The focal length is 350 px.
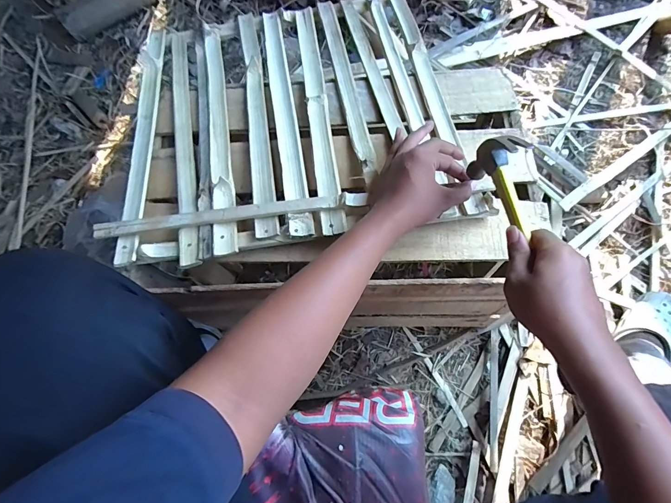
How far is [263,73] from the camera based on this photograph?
61.0cm

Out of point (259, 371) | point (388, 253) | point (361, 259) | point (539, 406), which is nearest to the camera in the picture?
point (259, 371)

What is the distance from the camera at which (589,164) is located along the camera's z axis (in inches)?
33.04

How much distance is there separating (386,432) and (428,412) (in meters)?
0.27

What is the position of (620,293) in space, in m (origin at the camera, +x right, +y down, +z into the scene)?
(0.621, 0.091, 0.724)

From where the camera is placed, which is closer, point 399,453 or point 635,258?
point 399,453

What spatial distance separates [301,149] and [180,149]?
0.19 m

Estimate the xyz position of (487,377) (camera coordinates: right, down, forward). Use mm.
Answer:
(330, 272, 740)

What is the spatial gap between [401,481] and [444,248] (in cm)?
33.3

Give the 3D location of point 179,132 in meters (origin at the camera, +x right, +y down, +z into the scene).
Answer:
(-0.241, -0.186, 0.574)

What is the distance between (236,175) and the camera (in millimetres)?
541

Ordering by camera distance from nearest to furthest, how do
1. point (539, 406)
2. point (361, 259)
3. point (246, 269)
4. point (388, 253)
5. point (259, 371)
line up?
point (259, 371) → point (361, 259) → point (388, 253) → point (539, 406) → point (246, 269)

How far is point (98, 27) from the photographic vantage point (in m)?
1.08

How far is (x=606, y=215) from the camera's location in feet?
2.55

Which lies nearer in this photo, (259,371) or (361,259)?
(259,371)

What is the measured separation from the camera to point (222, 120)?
0.58 m

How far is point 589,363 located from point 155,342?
0.42m

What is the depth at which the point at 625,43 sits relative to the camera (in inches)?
33.51

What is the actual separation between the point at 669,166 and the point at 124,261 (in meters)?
1.16

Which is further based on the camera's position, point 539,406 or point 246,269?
point 246,269

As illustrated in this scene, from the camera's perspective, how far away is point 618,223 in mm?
769

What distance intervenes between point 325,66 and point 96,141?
2.365 ft

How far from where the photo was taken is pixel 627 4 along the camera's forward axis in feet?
3.04
